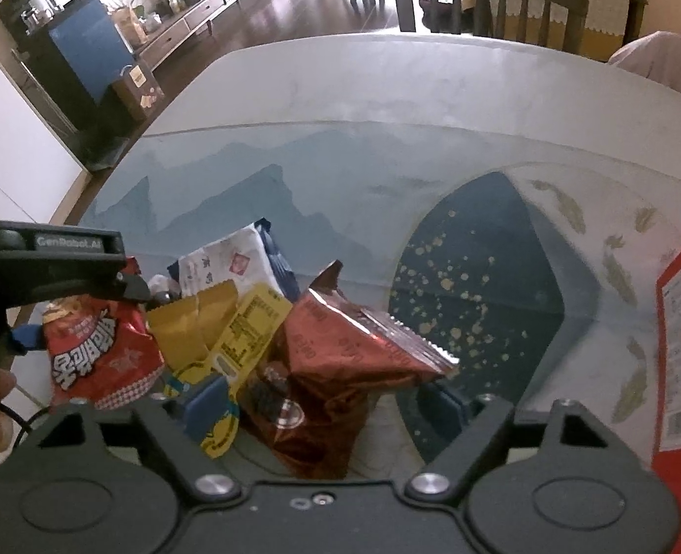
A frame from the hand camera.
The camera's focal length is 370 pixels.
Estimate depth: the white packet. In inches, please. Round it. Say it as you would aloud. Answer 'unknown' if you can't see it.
Eight inches.

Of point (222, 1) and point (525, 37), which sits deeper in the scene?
Point (222, 1).

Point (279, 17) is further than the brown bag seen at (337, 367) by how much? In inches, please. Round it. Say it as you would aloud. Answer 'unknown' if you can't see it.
Eighty-nine inches.

